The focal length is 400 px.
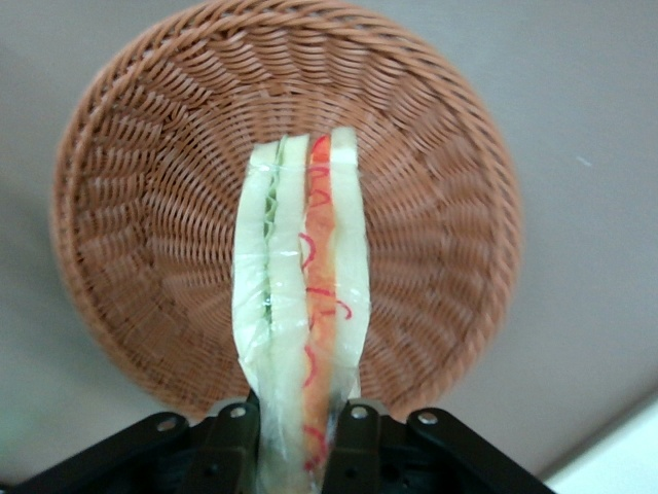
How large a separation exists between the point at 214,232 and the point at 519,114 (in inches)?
8.84

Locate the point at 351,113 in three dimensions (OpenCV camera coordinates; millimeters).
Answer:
(13, -90, 258)

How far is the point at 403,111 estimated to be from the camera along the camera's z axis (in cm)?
24.3

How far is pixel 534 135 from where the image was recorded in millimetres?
266

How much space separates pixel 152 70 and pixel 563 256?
30.0cm

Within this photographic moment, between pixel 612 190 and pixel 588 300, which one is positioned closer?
pixel 612 190

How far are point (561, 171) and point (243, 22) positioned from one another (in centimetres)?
22.4

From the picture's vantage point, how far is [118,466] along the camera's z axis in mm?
95

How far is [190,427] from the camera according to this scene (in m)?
0.111

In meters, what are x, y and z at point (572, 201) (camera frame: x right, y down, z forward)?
(0.169, -0.036, 0.279)

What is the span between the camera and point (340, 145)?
5.96 inches

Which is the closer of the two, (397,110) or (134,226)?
(397,110)

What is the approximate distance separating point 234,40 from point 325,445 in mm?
206

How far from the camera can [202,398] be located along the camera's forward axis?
11.64 inches

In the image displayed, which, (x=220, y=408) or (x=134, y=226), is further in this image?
(x=134, y=226)

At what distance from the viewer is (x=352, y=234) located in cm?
13.9

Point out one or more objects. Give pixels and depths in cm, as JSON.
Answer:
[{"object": "sandwich", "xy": [300, 297], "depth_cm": 13.1}]

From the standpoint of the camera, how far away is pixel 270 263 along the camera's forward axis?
5.33 inches
